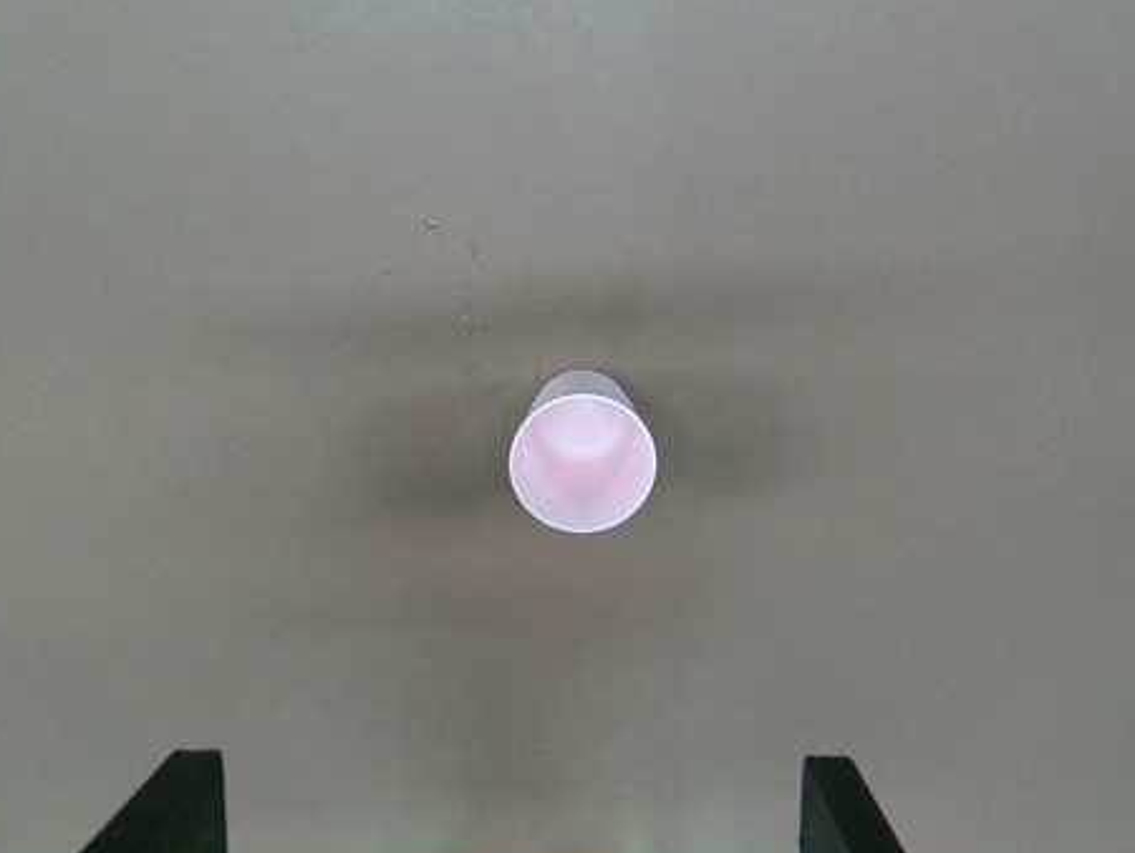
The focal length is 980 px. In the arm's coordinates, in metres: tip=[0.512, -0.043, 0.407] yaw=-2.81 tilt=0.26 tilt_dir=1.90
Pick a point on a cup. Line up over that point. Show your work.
Cup: at (586, 458)
Spot straight below the gripper: (560, 265)
Offset right in the picture: about 0.013 m
Offset up in the picture: about -0.102 m
Picture right, in the arm's axes = (cos(yaw), sin(yaw)) = (cos(-2.81), sin(-2.81)) = (-0.946, -0.326)
Picture up, in the arm's axes = (-sin(yaw), cos(yaw)) = (0.326, -0.946)
Move = offset right * picture right + offset up * picture up = 0.013 * (-0.946, -0.326) + (-0.102) * (0.326, -0.946) = (-0.046, 0.092) m
Target = tip + move = (0.512, -0.043) + (-0.046, 0.092) = (0.466, 0.049) m
Length of the move = sqrt((-0.046)^2 + 0.092^2) = 0.103 m
Lined up already (within 0.02 m)? 0.103 >= 0.02, so no
